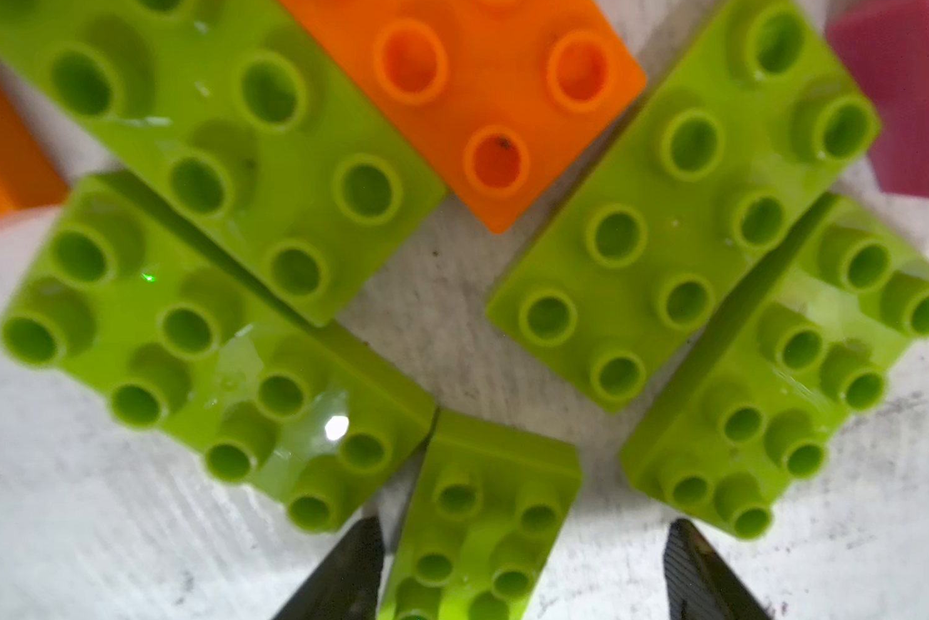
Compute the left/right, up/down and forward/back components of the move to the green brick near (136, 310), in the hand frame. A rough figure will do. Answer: 6 cm left; 6 cm up; 0 cm back
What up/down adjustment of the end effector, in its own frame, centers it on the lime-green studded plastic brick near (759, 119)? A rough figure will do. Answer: 8 cm up
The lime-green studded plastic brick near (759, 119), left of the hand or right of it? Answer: Right
